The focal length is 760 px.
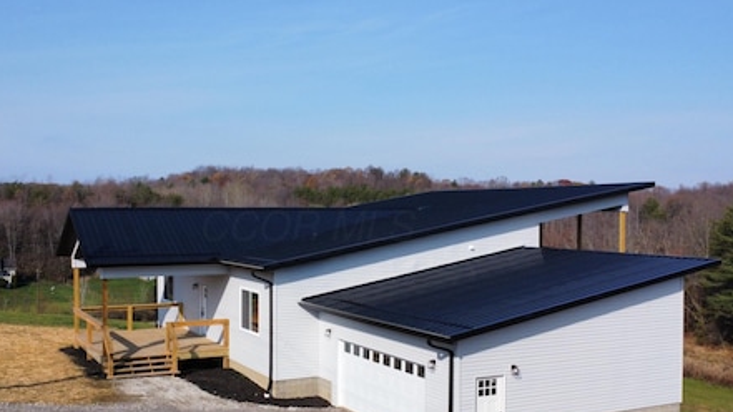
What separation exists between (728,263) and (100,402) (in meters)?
38.6

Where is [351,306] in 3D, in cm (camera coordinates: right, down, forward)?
(-31, 205, 1551)

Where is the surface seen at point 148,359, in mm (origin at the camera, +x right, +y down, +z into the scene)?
(-5225, 3693, 17909)

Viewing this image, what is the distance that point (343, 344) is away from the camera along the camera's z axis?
52.4 feet

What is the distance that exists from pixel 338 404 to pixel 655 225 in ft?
163

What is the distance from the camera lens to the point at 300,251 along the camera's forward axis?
686 inches

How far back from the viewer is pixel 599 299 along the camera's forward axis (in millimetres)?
13922

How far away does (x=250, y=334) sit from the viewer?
17400 mm

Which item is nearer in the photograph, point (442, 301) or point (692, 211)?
point (442, 301)

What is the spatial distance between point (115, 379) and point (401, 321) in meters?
7.53

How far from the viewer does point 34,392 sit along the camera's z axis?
51.1ft

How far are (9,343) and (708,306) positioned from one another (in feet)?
124

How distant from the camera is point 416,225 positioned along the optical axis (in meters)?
18.9

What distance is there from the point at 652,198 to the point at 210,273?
200 ft

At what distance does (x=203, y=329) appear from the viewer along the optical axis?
66.7 feet

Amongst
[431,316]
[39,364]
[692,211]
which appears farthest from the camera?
[692,211]

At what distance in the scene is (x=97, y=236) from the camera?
18.1 meters

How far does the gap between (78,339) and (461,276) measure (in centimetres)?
1093

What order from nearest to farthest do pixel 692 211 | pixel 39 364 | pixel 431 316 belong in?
pixel 431 316 < pixel 39 364 < pixel 692 211

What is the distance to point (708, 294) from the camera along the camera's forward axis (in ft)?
148

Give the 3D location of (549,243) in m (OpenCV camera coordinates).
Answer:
(13.27, 2.76, 56.80)

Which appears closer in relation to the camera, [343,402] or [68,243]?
[343,402]

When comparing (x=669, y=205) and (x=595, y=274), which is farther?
(x=669, y=205)
